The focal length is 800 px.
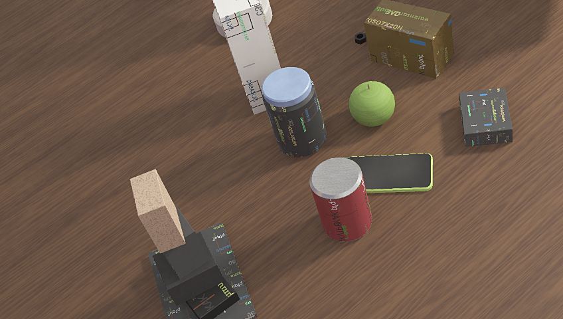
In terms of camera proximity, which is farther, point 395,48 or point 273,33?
point 273,33

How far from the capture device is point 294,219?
1.207 meters

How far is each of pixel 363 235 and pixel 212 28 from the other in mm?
604

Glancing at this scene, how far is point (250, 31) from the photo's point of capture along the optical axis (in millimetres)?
1251

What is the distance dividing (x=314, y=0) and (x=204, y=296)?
2.239 ft

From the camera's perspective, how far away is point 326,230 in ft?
3.790

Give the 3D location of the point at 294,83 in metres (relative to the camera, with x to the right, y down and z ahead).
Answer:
(0.020, -0.115, 1.210)

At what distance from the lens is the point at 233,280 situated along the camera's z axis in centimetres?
114.7

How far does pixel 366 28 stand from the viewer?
1.343m

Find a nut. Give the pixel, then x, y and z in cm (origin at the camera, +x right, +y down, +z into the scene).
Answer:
[360,38], at (14.3, -22.0, 144.5)

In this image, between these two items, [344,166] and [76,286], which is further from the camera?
[76,286]

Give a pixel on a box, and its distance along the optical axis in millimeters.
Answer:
[249, 45], 1269 millimeters

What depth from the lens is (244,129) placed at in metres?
1.357

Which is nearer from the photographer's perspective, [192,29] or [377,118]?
[377,118]

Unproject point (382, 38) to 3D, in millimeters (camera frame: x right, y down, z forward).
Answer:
(170, -202, 1338)

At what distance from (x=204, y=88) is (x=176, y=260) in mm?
470

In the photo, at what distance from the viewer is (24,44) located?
1.669 metres

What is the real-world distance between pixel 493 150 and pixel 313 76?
1.167ft

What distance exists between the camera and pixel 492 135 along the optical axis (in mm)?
1202
